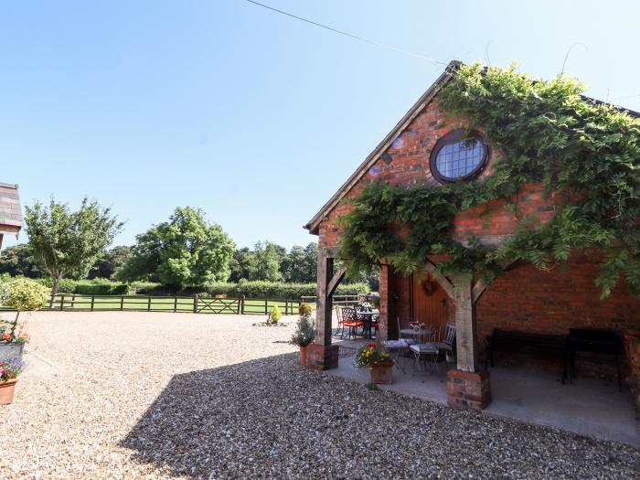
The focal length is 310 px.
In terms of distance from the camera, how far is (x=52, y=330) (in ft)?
38.4

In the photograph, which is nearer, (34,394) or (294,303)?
(34,394)

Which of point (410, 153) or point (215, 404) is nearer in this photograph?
point (215, 404)

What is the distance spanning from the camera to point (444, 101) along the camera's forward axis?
17.9ft

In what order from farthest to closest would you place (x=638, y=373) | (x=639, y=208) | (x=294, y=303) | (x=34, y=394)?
(x=294, y=303) → (x=34, y=394) → (x=638, y=373) → (x=639, y=208)

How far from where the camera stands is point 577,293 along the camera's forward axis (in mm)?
6586

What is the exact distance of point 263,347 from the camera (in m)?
9.67

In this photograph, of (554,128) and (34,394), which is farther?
(34,394)

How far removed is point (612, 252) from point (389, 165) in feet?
12.2

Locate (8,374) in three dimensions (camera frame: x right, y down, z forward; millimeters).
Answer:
(-4992, 2155, 5004)

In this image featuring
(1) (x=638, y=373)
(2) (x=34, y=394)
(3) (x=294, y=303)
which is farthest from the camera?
(3) (x=294, y=303)

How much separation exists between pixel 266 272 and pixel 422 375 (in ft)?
138

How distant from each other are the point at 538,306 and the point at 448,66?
5.43 metres

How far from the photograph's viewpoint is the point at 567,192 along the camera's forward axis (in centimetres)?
429

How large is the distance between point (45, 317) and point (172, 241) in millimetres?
23172

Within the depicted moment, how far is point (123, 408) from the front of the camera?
192 inches

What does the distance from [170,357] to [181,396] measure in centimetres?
315

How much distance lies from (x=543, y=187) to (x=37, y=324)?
703 inches

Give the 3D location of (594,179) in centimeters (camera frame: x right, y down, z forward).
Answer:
(342, -75, 388)

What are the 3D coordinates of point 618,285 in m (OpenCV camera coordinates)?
(6.00, 0.92, 6.27)

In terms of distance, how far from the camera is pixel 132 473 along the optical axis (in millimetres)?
3189

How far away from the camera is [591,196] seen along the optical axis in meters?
3.93

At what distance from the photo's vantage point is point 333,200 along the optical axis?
7.00 metres
